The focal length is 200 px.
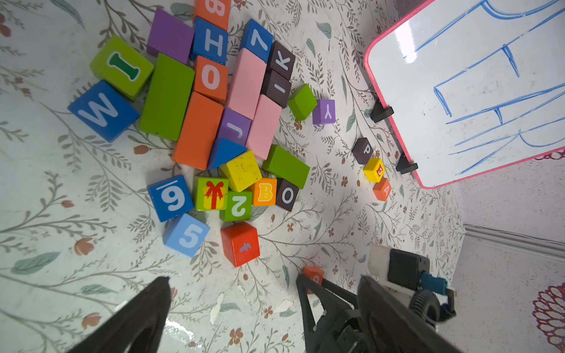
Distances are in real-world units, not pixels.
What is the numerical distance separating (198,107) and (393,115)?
33.0 cm

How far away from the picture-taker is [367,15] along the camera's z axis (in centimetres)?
33.3

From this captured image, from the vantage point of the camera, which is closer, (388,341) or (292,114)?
(388,341)

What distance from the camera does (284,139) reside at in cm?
25.1

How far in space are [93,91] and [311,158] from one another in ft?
0.762

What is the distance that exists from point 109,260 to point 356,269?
0.360 metres

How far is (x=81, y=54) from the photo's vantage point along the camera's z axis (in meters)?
0.141

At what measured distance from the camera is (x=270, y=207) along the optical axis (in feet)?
0.809

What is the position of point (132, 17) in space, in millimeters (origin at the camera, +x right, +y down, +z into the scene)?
(-107, -117, 156)

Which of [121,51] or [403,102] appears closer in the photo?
[121,51]

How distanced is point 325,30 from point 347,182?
0.702 ft

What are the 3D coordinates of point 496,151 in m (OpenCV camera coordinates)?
(0.412, -0.040, 0.357)

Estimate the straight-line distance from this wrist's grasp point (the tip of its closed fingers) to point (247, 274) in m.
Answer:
0.154

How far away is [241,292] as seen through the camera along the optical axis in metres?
0.232

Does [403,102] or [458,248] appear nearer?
[403,102]

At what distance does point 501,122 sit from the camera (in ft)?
1.065

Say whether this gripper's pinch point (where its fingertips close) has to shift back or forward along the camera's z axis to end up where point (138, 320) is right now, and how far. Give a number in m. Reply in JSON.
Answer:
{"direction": "back", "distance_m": 0.023}

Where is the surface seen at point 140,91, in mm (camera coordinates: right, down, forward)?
(-100, -61, 154)

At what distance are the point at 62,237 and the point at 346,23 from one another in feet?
1.334

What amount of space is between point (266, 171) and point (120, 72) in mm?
155

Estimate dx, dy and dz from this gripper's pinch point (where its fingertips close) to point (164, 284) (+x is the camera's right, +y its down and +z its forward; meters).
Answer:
(-0.047, -0.004, -0.006)

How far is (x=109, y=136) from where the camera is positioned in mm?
143

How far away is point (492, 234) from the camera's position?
2.351ft

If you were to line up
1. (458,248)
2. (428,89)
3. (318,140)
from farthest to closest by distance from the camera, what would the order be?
(458,248) > (428,89) > (318,140)

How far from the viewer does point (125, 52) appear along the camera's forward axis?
0.462ft

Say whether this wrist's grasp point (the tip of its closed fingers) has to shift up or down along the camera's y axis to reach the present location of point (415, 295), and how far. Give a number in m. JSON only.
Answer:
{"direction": "down", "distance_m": 0.047}

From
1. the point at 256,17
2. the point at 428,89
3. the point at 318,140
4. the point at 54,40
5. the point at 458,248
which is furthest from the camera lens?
the point at 458,248
